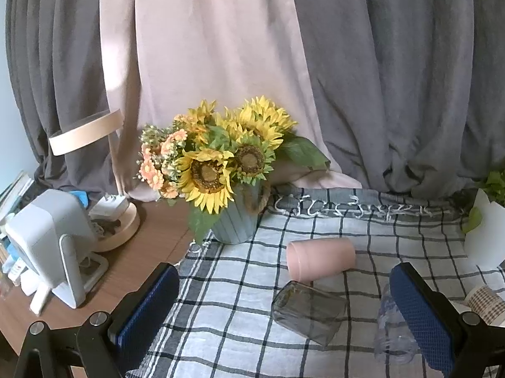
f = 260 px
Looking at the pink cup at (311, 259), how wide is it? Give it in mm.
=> 66 mm
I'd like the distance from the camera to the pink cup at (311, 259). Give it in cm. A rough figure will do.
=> 41 cm
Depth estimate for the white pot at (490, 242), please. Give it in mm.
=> 369 mm
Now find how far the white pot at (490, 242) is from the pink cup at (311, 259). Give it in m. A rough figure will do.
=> 0.36 m
